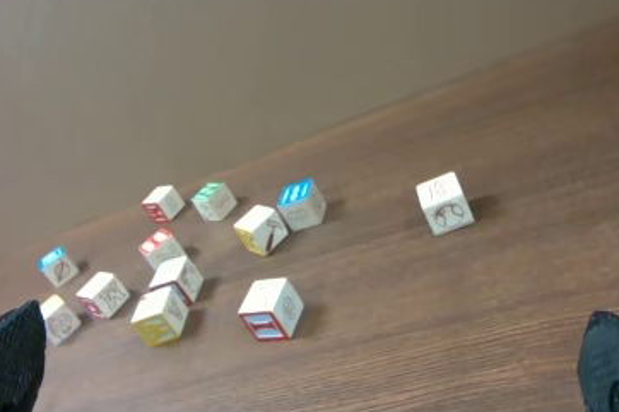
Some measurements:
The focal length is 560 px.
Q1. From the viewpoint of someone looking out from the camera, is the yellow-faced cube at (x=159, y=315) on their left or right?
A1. left

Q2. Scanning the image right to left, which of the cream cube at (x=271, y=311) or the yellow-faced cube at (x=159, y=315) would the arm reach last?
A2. the yellow-faced cube

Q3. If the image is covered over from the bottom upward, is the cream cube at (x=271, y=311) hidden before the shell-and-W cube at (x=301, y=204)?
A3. yes

